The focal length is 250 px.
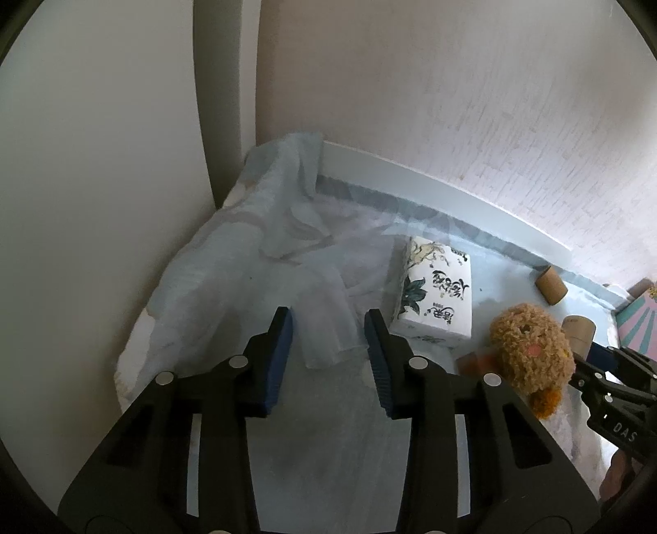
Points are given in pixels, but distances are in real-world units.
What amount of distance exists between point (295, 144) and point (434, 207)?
11.8 cm

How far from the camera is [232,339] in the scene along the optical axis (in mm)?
118

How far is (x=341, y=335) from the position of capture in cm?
13.0

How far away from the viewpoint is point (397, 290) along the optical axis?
149 millimetres

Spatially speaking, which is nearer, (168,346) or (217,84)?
(168,346)

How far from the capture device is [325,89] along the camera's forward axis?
15.0cm

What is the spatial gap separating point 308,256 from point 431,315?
8.1 cm

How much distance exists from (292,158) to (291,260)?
7.3 centimetres

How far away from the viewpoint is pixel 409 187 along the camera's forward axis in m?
0.18

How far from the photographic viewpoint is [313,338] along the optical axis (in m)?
0.13

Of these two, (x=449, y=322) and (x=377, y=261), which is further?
(x=377, y=261)

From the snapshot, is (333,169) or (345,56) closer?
(345,56)

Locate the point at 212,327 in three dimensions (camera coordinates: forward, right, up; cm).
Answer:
(11.0, -5.5, -3.2)

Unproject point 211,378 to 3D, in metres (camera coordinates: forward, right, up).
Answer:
(0.069, -0.037, -0.038)

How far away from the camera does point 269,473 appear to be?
83 mm

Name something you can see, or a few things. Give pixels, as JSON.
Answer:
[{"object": "clear plastic container", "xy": [324, 324]}]

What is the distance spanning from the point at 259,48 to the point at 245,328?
7.51 inches

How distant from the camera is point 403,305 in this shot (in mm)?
125
